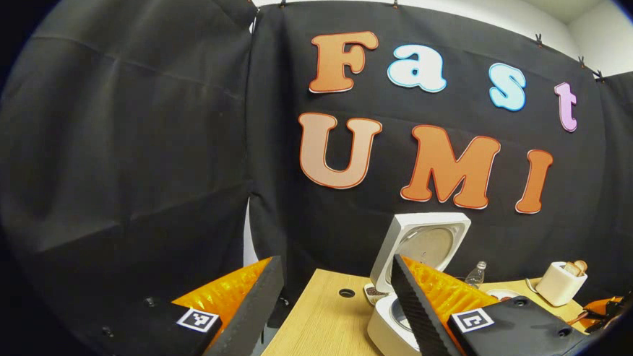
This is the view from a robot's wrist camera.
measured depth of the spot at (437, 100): 73 centimetres
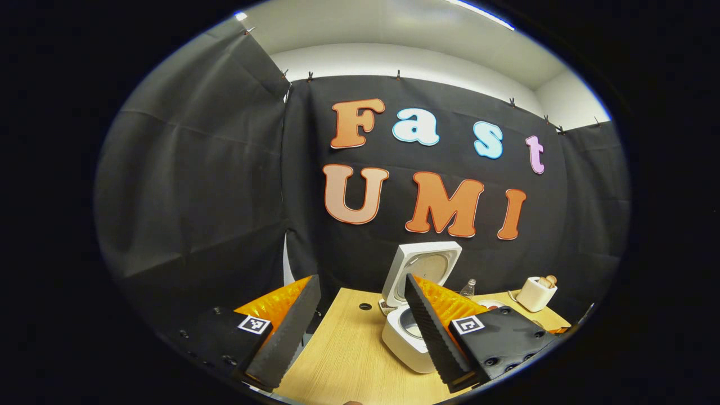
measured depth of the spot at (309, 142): 94 centimetres
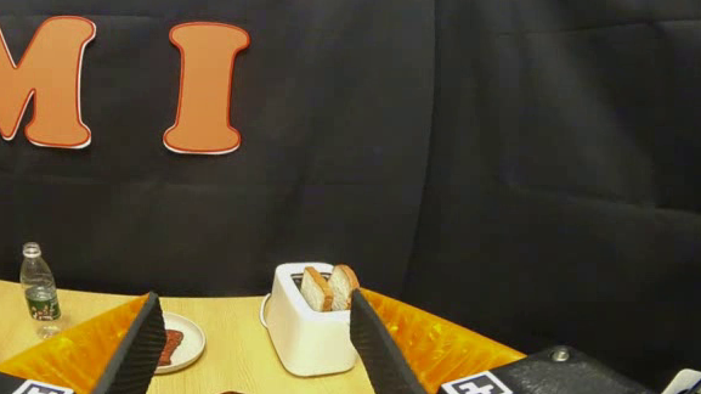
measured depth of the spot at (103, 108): 64 centimetres
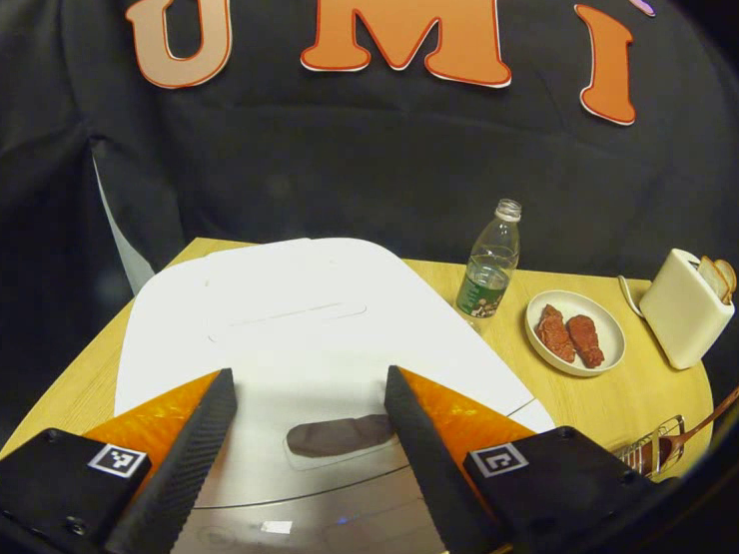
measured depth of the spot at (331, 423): 15 centimetres
